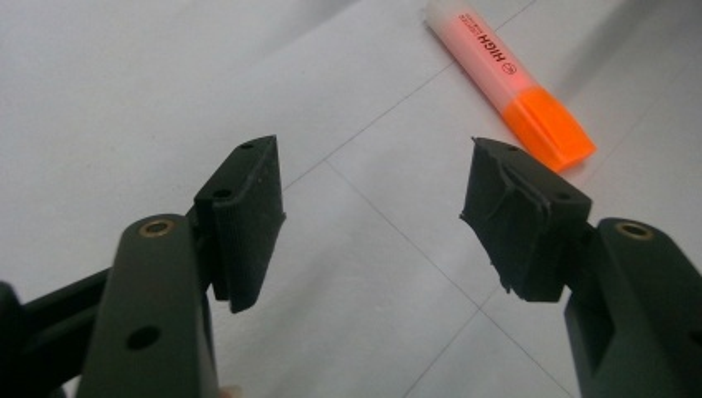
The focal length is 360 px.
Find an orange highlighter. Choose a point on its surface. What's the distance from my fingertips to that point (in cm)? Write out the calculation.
Where the fingertips would meet: pixel (367, 183), depth ≈ 10.8 cm
Orange highlighter: pixel (542, 123), depth ≈ 16.7 cm
Ahead = object depth - fingertip depth = 16.7 - 10.8 = 5.9 cm
Right of the fingertips ≈ 8.4 cm
Down from the fingertips ≈ -3.1 cm
Straight-line distance = sqrt(ahead^2 + right^2 + down^2) = sqrt(5.9^2 + 8.4^2 + (-3.1)^2) = 10.7 cm
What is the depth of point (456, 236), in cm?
15.4
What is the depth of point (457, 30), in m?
0.194
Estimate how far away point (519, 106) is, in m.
0.173
